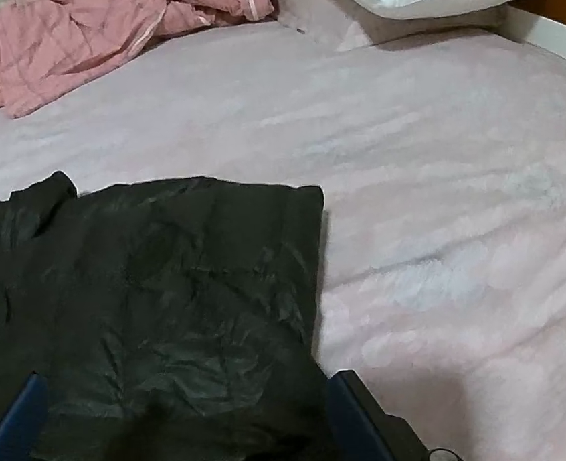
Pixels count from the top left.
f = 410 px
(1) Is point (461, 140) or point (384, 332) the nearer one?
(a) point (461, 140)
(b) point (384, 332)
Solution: b
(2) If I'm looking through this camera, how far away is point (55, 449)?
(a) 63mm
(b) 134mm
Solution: b
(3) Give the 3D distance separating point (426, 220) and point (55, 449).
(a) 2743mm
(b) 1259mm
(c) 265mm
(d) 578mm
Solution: c
